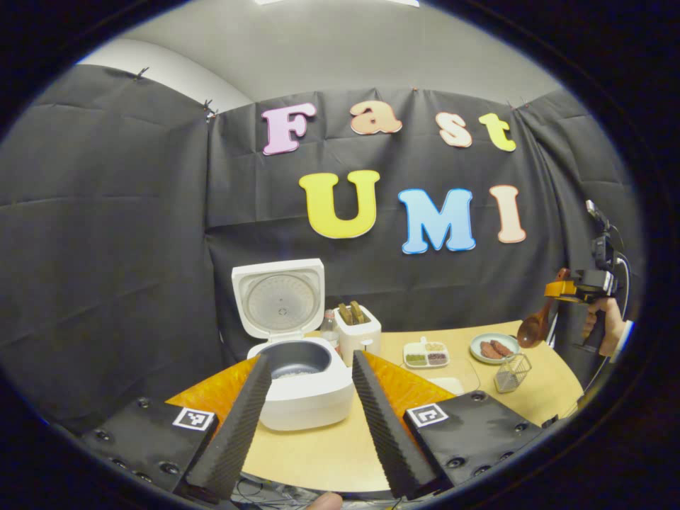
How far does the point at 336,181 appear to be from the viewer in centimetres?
98.2

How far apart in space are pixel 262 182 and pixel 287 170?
0.470 feet

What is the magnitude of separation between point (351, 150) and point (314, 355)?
3.219 feet

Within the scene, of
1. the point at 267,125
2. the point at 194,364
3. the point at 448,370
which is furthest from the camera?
the point at 267,125

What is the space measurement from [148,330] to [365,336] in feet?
2.708

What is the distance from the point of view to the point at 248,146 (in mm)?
1027

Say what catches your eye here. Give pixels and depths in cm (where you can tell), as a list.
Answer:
- rice tray (455, 382): 52.9 cm
- rice cooker (299, 375)

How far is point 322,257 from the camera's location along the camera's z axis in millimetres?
1036

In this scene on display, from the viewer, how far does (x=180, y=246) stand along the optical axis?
33.55 inches

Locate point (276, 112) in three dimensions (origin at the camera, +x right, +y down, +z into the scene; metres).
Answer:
(-0.318, -0.916, 0.995)

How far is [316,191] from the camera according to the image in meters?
0.997

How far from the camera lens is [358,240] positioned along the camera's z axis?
1.017 metres

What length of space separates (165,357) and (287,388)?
2.254 ft

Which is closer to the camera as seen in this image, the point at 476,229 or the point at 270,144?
the point at 476,229

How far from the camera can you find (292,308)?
0.646 metres

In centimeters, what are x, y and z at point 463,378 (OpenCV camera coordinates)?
(41.5, 43.6, 54.1)

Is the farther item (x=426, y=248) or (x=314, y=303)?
(x=426, y=248)

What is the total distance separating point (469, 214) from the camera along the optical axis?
3.013 feet
